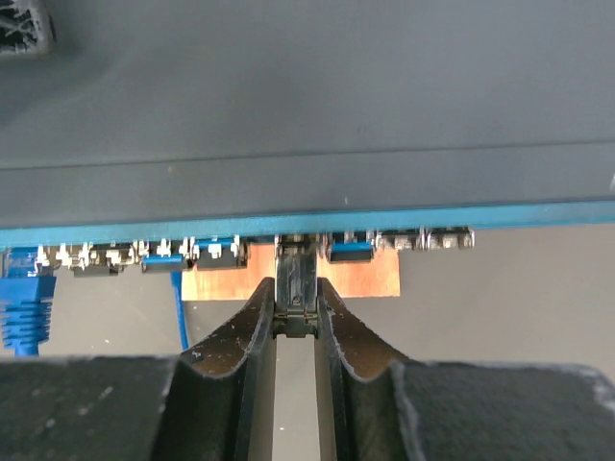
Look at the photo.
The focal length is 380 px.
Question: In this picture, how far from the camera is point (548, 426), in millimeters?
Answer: ~31 millimeters

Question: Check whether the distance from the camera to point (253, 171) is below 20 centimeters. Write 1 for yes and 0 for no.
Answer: 1

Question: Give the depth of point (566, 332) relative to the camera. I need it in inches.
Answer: ~15.7 inches

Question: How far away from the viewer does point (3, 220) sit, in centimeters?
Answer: ~9.7 centimeters

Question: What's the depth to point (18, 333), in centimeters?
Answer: ~11.5 centimeters

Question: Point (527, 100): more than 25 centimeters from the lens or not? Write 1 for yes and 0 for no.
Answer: 0

